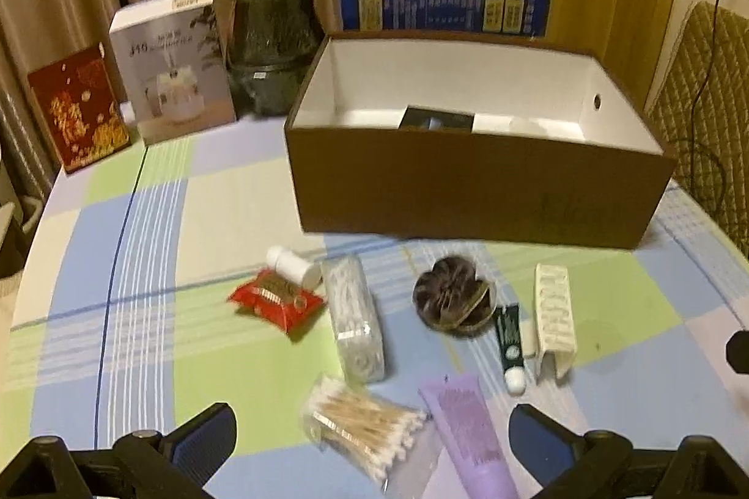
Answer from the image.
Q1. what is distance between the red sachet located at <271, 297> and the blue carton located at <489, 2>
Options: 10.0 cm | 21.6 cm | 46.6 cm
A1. 46.6 cm

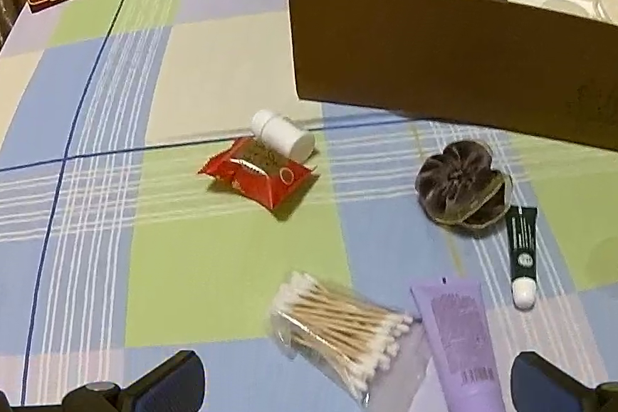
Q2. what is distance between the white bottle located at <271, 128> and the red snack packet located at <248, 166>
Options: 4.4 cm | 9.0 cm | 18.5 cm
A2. 4.4 cm

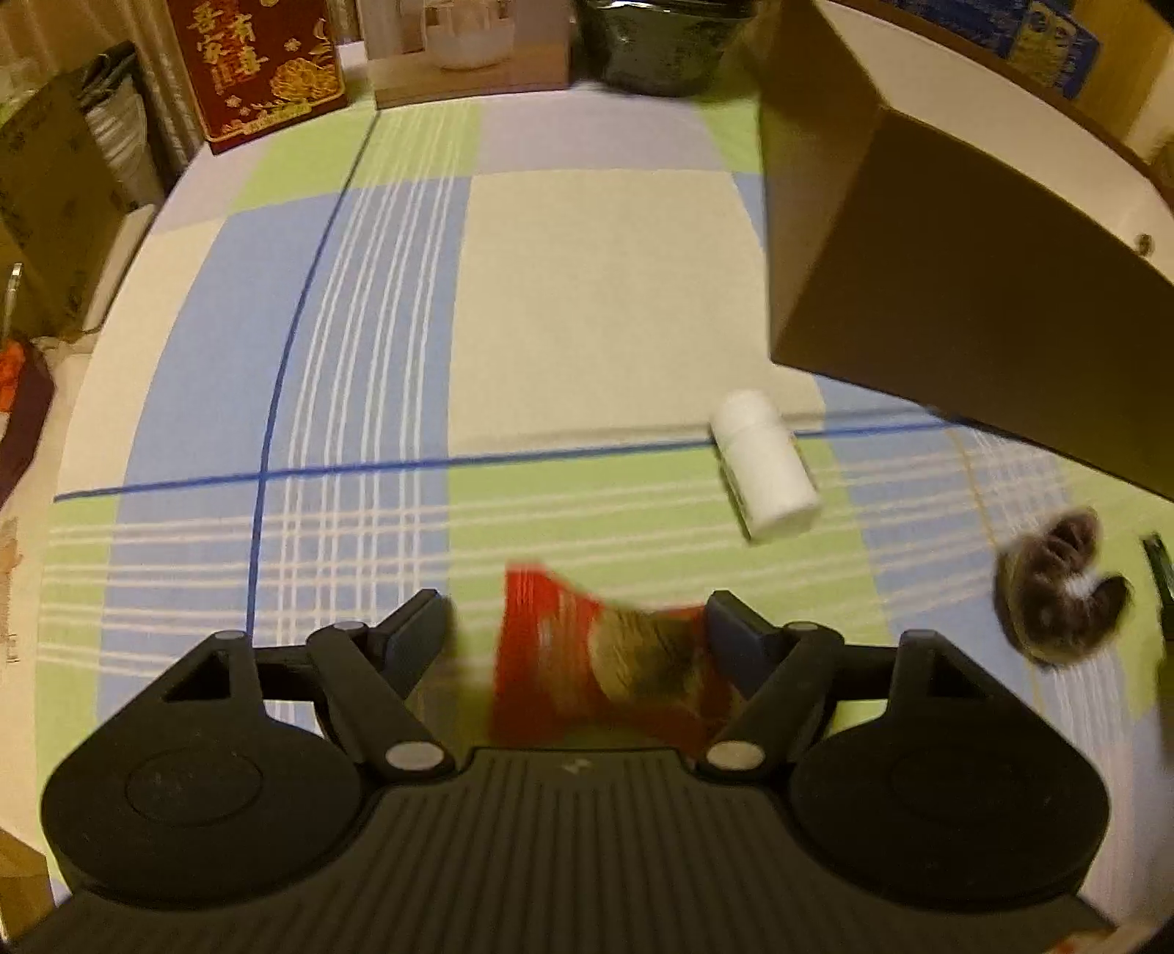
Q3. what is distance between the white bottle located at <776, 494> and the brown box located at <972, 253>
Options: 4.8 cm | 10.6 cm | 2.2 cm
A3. 10.6 cm

